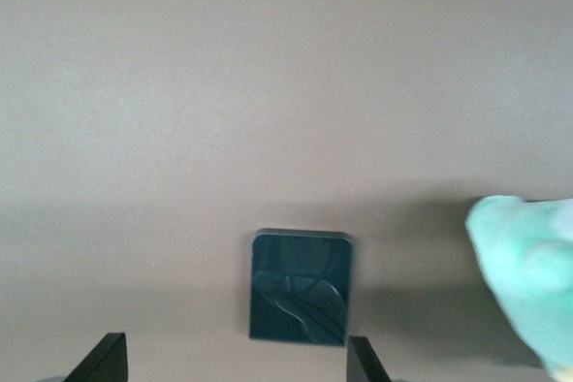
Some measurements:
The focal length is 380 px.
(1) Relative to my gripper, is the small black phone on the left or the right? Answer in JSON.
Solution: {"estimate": "right"}
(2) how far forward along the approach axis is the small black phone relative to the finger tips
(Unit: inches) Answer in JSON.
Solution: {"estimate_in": 4}
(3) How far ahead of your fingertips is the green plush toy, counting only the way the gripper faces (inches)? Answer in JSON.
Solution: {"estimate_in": 1}
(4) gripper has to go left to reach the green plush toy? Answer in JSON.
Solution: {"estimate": false}
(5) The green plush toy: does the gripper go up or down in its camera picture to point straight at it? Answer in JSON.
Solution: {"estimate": "up"}
